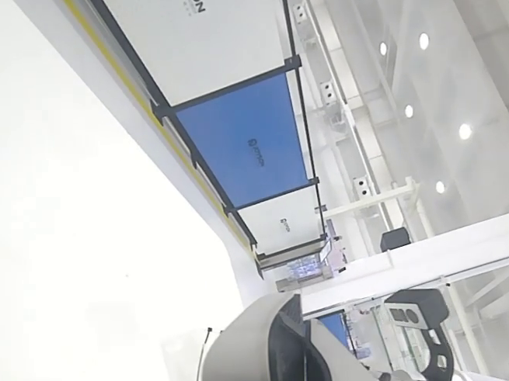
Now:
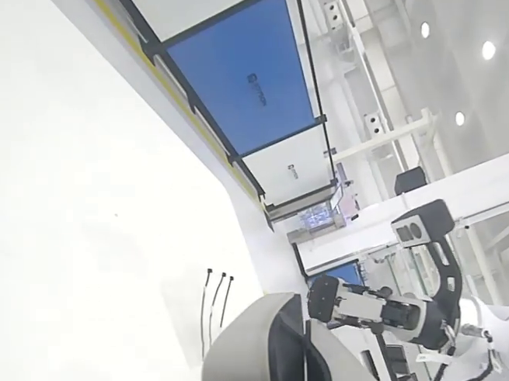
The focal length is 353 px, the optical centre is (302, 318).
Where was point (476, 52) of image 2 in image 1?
[454, 132]
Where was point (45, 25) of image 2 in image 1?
[81, 104]
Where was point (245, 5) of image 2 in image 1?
[249, 81]
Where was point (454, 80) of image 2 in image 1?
[435, 154]
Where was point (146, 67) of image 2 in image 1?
[154, 125]
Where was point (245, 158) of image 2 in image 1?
[241, 211]
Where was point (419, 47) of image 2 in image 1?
[403, 125]
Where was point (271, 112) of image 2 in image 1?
[268, 172]
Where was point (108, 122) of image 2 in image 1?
[127, 186]
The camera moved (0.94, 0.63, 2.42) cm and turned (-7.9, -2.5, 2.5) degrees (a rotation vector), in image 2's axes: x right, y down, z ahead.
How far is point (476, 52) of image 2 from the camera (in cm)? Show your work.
Match in image 1: (454, 132)
Lens distortion: small
Without the rotation = (454, 132) rotated by (7.9, 2.5, -2.5) degrees = (477, 52)
Parallax in x = 477 - 476 = 1 px, too small to triangulate
Estimated depth ≈ 375.4 cm
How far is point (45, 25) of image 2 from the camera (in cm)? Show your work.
Match in image 1: (81, 104)
Lens distortion: too large to triangulate
Estimated depth ≈ 29.3 cm
